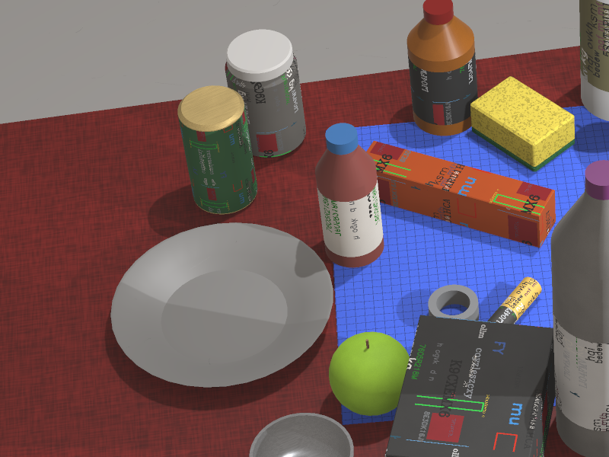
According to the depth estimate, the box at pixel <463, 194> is 2.16 m from the camera.
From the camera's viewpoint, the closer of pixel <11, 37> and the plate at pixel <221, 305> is the plate at pixel <221, 305>.
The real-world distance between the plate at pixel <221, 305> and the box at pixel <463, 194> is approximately 0.26 m.
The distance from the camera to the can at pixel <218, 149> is 2.18 m.
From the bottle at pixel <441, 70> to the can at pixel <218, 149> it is 0.24 m.
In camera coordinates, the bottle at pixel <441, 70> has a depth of 2.23 m.
